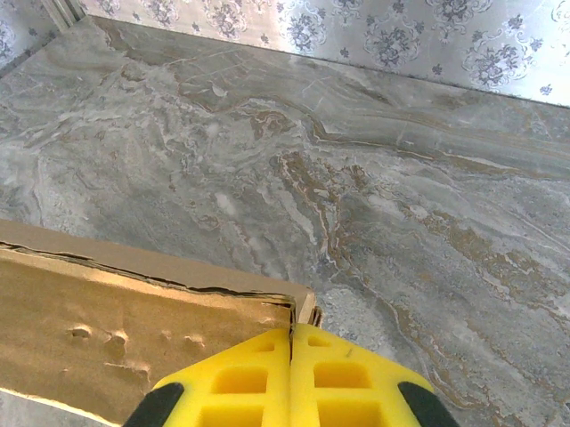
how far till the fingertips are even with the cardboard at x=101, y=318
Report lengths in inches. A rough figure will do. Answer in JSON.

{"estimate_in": 1}

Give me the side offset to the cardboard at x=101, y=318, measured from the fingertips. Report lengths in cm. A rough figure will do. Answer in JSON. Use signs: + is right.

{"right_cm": -7}

